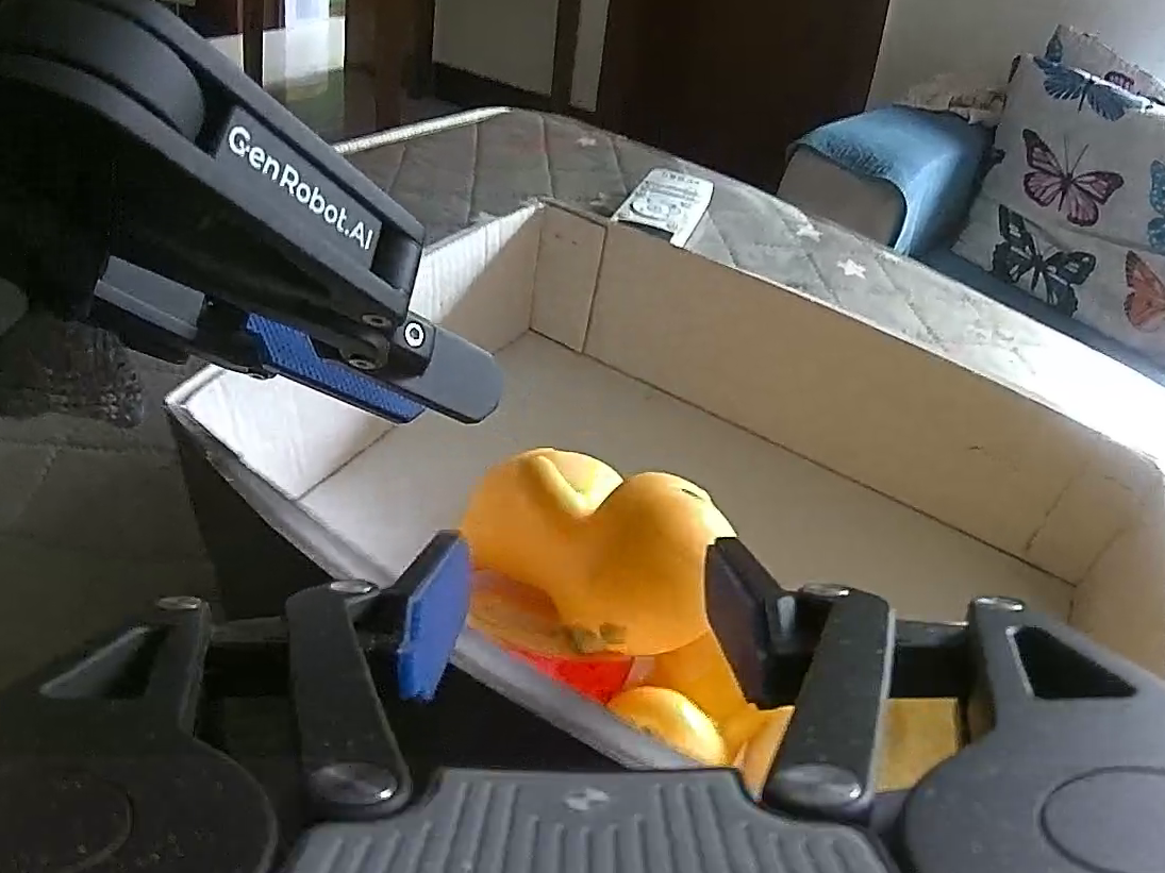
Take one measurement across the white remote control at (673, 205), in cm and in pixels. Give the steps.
Actual size ~ 4.8 cm
Opposite edges: (634, 190), (704, 217)
Apparent size = sqrt((704 - 634)**2 + (217 - 190)**2) = 75 px
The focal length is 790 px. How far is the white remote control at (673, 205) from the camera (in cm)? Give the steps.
Depth = focal length * actual size / apparent size = 790 * 4.8 / 75 = 50.6 cm
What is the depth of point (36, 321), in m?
0.11
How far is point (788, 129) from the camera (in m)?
2.17
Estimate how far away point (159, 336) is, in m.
0.17
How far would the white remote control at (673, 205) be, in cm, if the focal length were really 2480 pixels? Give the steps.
Depth = focal length * actual size / apparent size = 2480 * 4.8 / 75 = 158.7 cm
